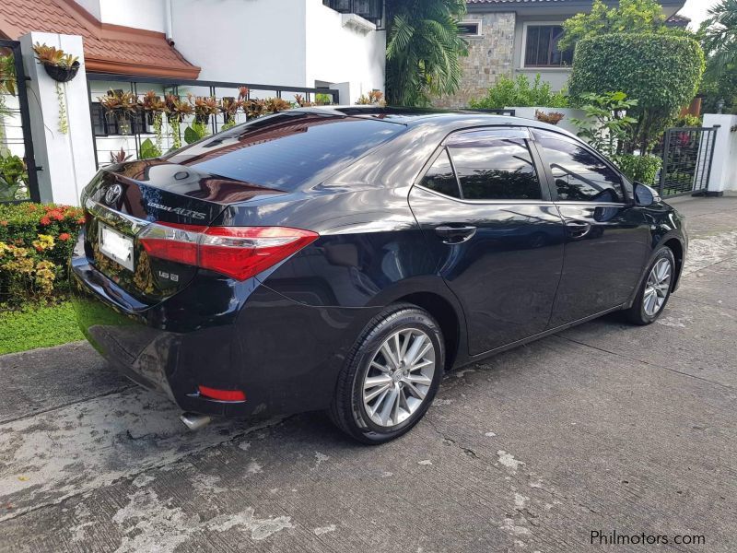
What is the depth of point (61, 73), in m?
5.438
